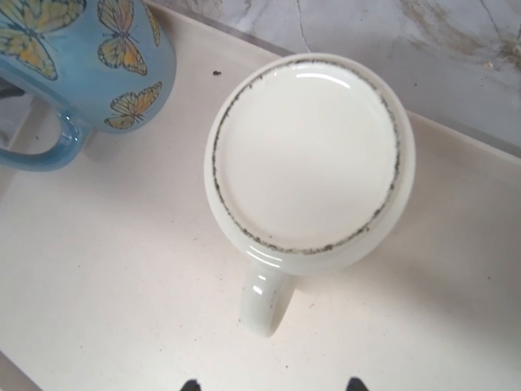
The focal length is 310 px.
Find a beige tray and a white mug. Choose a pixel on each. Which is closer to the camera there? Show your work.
Beige tray: pixel (480, 321), depth ≈ 16.7 cm
White mug: pixel (309, 147), depth ≈ 11.5 cm
Depths: 11.5 < 16.7
Closer: white mug
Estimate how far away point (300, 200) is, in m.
0.114
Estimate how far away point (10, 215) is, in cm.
24.0
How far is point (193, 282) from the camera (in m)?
0.203
